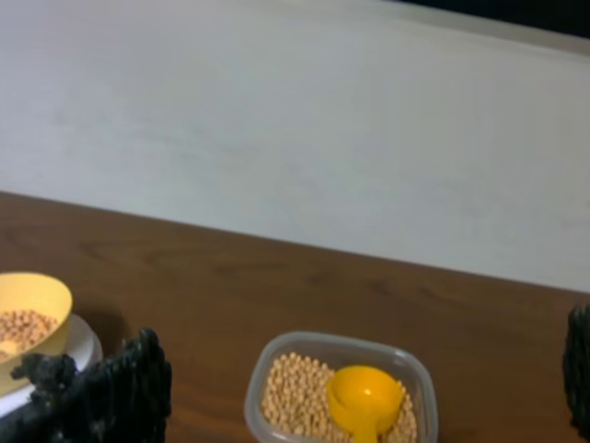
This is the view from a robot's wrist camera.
<question>What translation, sideways and vertical only, points the jaws at the yellow plastic scoop at [364, 391]? Measure in millimetres. Just the number. Use signs: + is right and down.</question>
<answer>+8, +223</answer>
<question>Find: distance between gripper tips and the bowl at [11, 291]. Measure in millimetres. Just the number.</question>
<answer>422</answer>
<question>how far do the fingers have to go forward to get to the yellow plastic scoop at [364, 391]
Measure in millimetres. Just the number.</question>
<answer>194</answer>
